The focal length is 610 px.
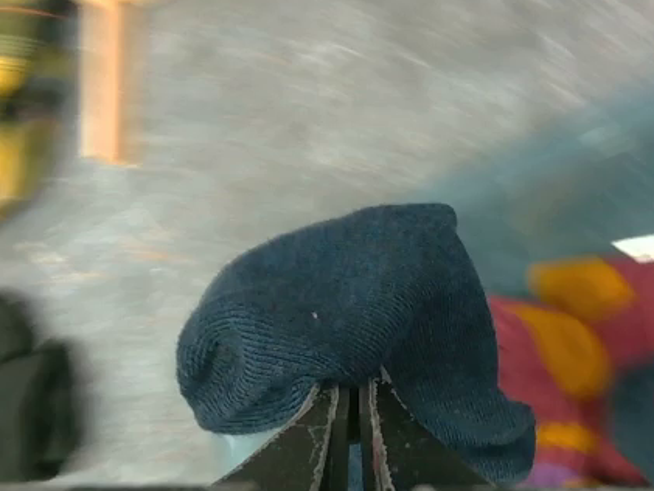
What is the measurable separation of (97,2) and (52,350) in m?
0.261

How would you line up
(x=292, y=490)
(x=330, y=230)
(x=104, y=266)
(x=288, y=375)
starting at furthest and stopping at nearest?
1. (x=104, y=266)
2. (x=330, y=230)
3. (x=288, y=375)
4. (x=292, y=490)

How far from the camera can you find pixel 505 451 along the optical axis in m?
0.148

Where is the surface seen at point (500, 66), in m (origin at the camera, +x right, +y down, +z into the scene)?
(0.098, -0.100, 0.342)

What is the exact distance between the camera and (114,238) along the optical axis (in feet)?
1.502

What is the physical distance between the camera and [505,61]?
0.341m

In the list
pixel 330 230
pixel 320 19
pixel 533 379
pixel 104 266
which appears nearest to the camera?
pixel 330 230

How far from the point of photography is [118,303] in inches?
17.48

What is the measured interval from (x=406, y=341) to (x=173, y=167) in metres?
0.344

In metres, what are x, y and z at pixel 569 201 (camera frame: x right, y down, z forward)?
(0.126, -0.023, 0.309)

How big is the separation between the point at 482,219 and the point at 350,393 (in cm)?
23.0

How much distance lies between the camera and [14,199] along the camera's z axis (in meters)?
0.503

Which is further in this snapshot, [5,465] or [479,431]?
[5,465]

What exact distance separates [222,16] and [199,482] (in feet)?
1.053

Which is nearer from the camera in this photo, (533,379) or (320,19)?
(533,379)

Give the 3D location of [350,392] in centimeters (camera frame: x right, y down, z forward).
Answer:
(0.5, 2.9, 12.0)

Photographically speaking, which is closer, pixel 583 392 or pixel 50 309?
pixel 583 392

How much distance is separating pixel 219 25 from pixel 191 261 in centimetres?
17.1

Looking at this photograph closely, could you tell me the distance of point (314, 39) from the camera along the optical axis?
0.407m

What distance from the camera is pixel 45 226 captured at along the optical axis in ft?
1.629

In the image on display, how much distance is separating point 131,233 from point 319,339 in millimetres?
357

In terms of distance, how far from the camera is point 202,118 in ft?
1.442

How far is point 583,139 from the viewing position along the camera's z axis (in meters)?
0.312
